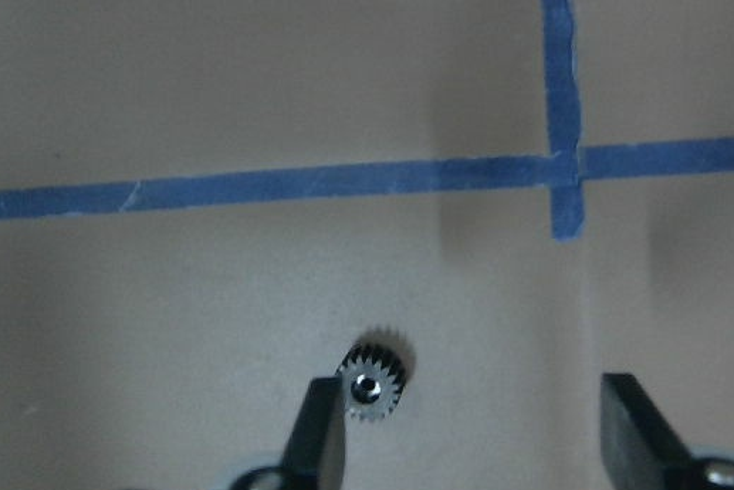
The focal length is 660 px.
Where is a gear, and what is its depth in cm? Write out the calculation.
Location: (372, 372)
Edges: (353, 415), (387, 348)
Size in pixels = √((387 - 353)² + (415 - 348)²) = 75 px
Real size ≈ 2.5 cm
Depth = focal length × real size / size in pixels = 660 × 2.5 / 75 = 22.0 cm
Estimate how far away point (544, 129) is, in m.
0.196
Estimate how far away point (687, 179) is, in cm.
19.2
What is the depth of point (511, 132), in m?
0.197
